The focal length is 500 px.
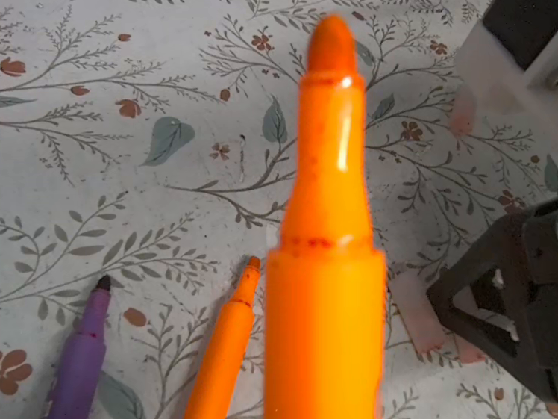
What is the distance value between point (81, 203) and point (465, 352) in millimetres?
193

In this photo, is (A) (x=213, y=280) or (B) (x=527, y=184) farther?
(B) (x=527, y=184)

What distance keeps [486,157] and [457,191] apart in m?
0.04

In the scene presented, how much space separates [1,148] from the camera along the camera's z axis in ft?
0.77

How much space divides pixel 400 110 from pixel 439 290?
0.13 meters

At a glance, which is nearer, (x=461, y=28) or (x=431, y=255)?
(x=431, y=255)

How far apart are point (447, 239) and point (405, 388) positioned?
8.8 centimetres

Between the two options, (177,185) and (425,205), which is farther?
(425,205)

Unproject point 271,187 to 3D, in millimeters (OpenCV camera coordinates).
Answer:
(-2, -10, 262)

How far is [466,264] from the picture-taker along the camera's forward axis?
0.692ft

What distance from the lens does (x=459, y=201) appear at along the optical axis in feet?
0.96

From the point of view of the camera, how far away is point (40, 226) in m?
0.22

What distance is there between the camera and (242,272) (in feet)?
0.74

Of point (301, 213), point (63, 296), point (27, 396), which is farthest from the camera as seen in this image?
point (63, 296)

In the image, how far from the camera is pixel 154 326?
0.690 feet

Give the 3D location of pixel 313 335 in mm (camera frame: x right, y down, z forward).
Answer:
(4, 13, 56)

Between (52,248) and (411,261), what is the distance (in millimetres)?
171

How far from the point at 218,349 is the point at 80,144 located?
0.11 metres

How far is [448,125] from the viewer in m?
0.32

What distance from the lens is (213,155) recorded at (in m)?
0.26

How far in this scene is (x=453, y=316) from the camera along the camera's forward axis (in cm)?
23.0

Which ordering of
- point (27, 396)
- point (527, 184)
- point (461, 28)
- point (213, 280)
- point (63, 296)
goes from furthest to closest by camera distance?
1. point (461, 28)
2. point (527, 184)
3. point (213, 280)
4. point (63, 296)
5. point (27, 396)

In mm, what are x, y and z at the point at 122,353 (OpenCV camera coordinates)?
(-61, 54, 202)
